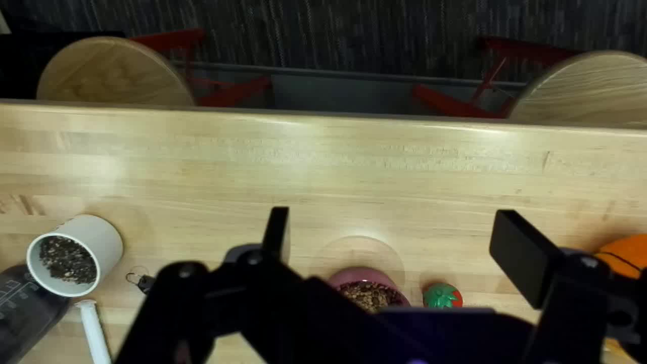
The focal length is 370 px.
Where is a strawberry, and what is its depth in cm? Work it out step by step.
Location: (442, 296)
Edges: (422, 295), (461, 295)
Apparent size = 461 − 422 = 39 px
Real size ≈ 4.4 cm
Distance = focal length × real size / apparent size = 370 × 4.4 / 39 = 41.7 cm
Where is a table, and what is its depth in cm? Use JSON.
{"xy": [324, 171], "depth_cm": 41.9}
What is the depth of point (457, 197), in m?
0.424
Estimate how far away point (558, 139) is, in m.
0.397
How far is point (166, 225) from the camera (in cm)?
44.7
